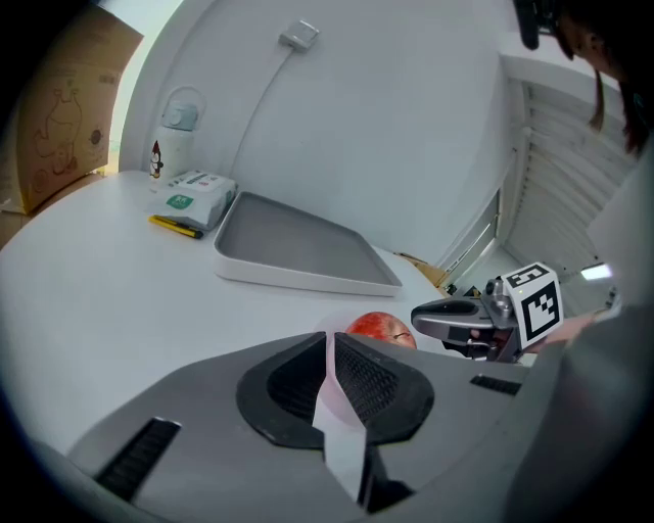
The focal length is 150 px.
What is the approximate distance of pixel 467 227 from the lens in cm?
133.1

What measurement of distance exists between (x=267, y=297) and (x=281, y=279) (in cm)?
3.1

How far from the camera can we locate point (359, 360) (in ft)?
0.245

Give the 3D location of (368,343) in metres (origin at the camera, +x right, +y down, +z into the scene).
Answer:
(0.024, 0.051, 0.085)

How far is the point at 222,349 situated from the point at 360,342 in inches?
4.83

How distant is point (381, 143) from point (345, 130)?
163mm

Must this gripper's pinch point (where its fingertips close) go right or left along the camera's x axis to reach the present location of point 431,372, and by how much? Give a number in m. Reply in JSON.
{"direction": "right", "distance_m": 0.035}

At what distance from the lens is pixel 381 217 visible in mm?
762

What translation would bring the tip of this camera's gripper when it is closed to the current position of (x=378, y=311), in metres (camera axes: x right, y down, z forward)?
(0.090, 0.046, 0.175)

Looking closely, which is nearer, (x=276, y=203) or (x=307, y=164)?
(x=276, y=203)

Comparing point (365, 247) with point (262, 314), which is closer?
point (262, 314)

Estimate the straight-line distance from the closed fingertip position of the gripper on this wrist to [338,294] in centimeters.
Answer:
15.4

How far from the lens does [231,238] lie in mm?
210

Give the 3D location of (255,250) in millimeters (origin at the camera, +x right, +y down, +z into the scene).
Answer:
(-111, -15, 223)

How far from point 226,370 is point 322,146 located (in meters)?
0.581

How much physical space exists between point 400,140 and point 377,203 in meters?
0.299

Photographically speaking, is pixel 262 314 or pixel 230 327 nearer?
pixel 230 327

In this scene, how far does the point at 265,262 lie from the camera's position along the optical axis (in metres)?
0.217

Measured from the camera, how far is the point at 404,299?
0.381 meters

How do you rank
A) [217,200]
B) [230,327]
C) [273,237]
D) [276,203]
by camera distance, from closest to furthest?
[230,327] → [217,200] → [273,237] → [276,203]

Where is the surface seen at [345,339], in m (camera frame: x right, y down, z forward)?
(0.011, 0.052, 0.095)

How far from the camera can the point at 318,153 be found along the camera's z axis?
0.456 metres

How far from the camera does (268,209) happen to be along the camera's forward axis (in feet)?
1.127

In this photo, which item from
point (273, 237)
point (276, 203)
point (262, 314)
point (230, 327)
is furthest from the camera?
point (276, 203)

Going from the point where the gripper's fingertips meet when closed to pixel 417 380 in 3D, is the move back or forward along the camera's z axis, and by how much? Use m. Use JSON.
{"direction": "back", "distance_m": 0.064}

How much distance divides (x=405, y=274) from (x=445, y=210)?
82.2 centimetres

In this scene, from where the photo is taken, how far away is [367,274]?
0.356m
